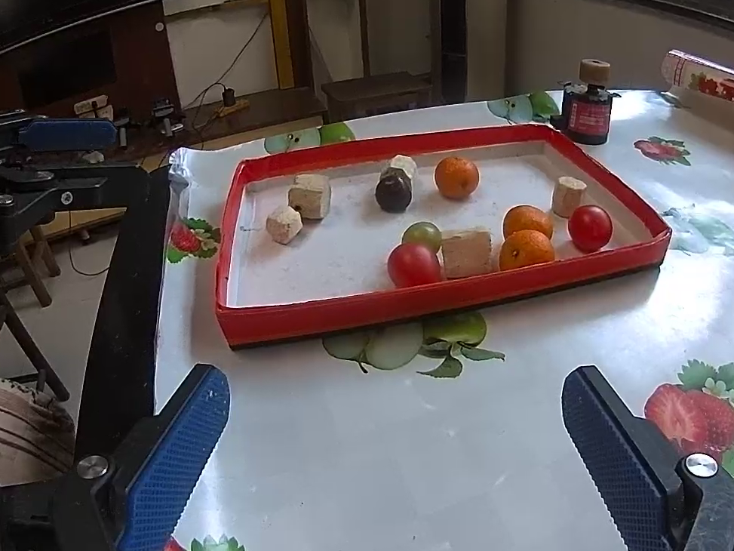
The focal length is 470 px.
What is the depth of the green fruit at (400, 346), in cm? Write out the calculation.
True span ≈ 3.2 cm
Edges: (363, 352), (421, 343)
Apparent span = √((421 − 363)² + (352 − 343)²) = 59 px
Distance from the camera = focal length × true span ÷ apparent span = 470 × 3.2 ÷ 59 = 25.5 cm
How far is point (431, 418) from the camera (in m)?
0.212
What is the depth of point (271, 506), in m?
0.174
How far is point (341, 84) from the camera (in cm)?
172.7
